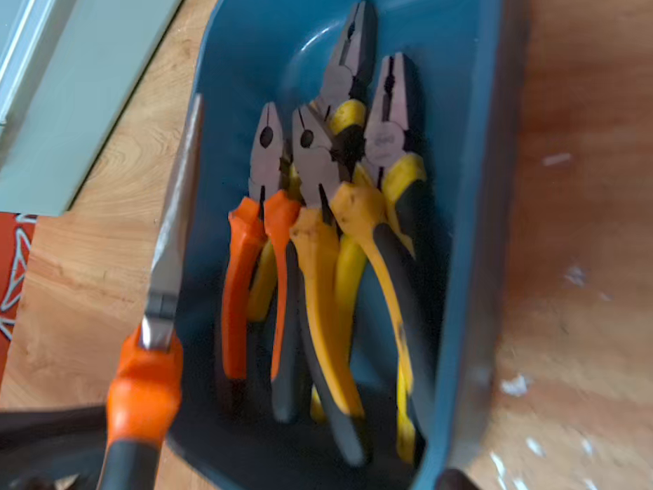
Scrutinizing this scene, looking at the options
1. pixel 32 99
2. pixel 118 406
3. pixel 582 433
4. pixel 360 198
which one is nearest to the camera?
pixel 118 406

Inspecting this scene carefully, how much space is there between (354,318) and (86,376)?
0.296 metres

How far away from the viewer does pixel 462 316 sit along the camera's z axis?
0.149m

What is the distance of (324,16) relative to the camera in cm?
28.0

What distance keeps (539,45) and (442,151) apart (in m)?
0.055

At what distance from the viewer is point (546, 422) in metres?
0.193

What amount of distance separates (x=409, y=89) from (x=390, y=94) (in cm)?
1.0

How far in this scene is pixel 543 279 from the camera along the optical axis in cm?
20.2

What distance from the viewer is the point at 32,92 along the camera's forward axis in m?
0.373

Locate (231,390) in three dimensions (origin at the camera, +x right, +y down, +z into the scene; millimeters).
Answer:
(-51, 71, 244)

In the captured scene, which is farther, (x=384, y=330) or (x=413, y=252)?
(x=384, y=330)

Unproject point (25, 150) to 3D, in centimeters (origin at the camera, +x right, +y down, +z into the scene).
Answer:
(-28.9, -8.5, 40.6)

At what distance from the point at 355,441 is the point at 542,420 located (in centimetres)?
6.9

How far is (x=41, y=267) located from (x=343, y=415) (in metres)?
0.477

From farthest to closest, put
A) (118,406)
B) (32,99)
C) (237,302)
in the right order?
(32,99) > (237,302) > (118,406)

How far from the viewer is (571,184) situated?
0.661 ft

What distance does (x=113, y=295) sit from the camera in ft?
1.316

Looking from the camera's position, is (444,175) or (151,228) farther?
(151,228)

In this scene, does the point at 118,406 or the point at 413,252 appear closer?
the point at 118,406

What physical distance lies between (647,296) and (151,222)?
1.069ft

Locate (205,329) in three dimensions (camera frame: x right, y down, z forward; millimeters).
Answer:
(-76, 48, 283)

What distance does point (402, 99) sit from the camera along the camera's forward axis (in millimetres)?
233

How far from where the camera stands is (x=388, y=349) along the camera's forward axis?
0.231 m
